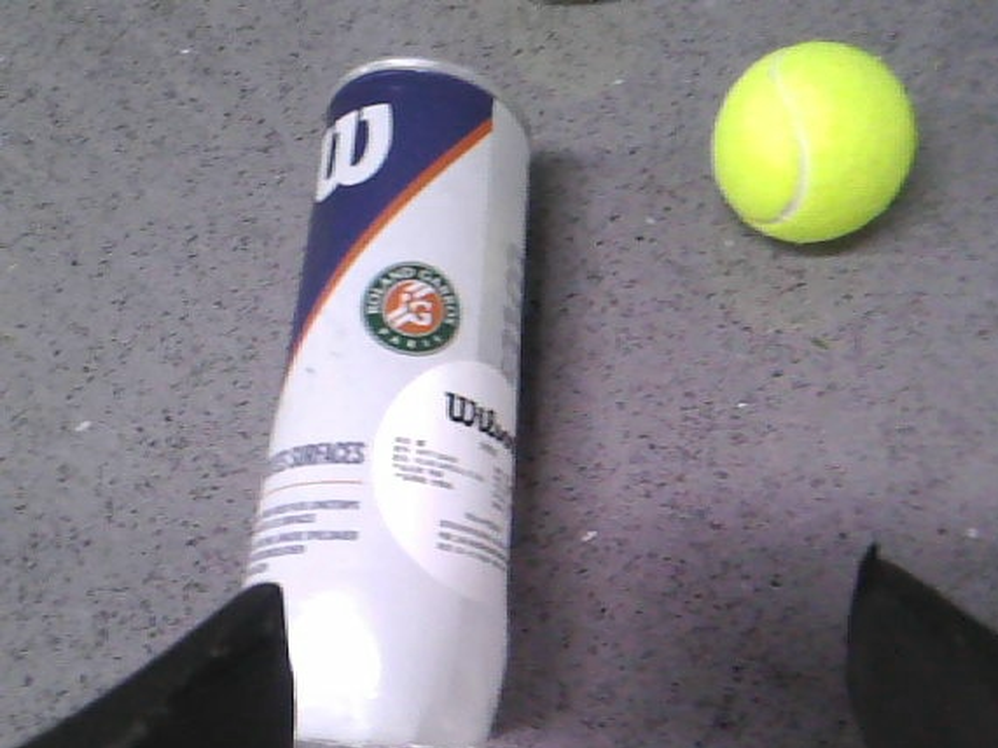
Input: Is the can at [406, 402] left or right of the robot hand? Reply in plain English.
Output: To grasp the can at [406, 402], the jaws have to slide left.
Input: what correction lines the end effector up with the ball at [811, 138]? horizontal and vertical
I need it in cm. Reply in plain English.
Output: Lining the jaws up with the ball at [811, 138] requires a translation of 7.6 centimetres to the right and 5.4 centimetres up.
